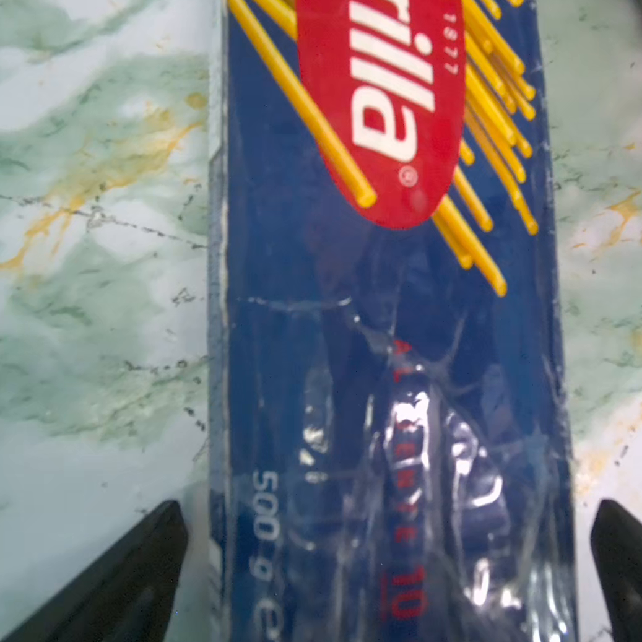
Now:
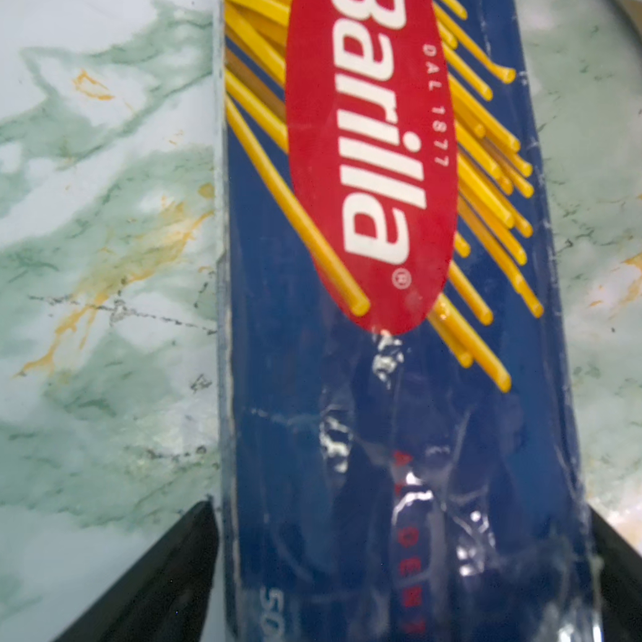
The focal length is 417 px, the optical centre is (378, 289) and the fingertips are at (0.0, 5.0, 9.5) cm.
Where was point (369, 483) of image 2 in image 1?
[368, 368]
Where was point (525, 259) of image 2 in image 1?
[524, 177]
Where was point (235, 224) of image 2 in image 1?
[235, 113]
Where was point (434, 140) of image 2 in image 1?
[445, 46]
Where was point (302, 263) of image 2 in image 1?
[307, 153]
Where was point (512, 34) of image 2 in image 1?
out of view
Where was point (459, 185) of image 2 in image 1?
[466, 95]
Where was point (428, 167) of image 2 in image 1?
[437, 71]
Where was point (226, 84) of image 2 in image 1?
out of view
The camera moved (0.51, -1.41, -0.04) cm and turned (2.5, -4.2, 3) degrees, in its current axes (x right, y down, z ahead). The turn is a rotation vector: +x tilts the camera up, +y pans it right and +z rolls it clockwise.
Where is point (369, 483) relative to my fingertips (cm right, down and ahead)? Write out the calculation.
Same point in image 1: (368, 368)
Lens distortion: small
Corrected for the turn = (368, 368) rotated by (-2.5, 4.2, -3) degrees = (403, 387)
Parallax in y = 387 - 483 = -96 px
Pixels from centre = 387 - 289 = 98 px
Depth = (focal length * move down - pixels from centre * move ahead) / parallax = (417 * (-1.41) - 98 * (-0.04)) / (-96) = (-587.97 - (-3.92)) / (-96) = -584.05 / (-96) = 6.1 cm
Right of the camera = (x - centre x) * depth / focal length = (369 - 378) * 6.1 / 417 = -0.1 cm
Down from the camera = (y - centre y) * depth / focal length = (483 - 289) * 6.1 / 417 = 2.8 cm
From the fingertips = (right, down, depth) - fingertips = (-0.1, 2.8, 6.1) - (0.0, 5.0, 9.5) = (-0.1, -2.2, -3.4) cm
Between the fingers? no
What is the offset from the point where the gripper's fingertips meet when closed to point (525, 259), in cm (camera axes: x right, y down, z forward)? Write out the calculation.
Same point in image 1: (524, 177)
Lens distortion: small
Corrected for the turn = (524, 177) rotated by (-2.5, 4.2, -3) degrees = (552, 185)
Parallax in y = 185 - 259 = -74 px
Pixels from centre = 185 - 289 = -104 px
Depth = (focal length * move down - pixels from centre * move ahead) / parallax = (417 * (-1.41) - (-104) * (-0.04)) / (-74) = (-587.97 - 4.16) / (-74) = -592.13 / (-74) = 8.0 cm
Right of the camera = (x - centre x) * depth / focal length = (525 - 378) * 8.0 / 417 = 2.8 cm
Down from the camera = (y - centre y) * depth / focal length = (259 - 289) * 8.0 / 417 = -0.6 cm
From the fingertips = (right, down, depth) - fingertips = (2.8, -0.6, 8.0) - (0.0, 5.0, 9.5) = (2.8, -5.6, -1.5) cm
Between the fingers? no
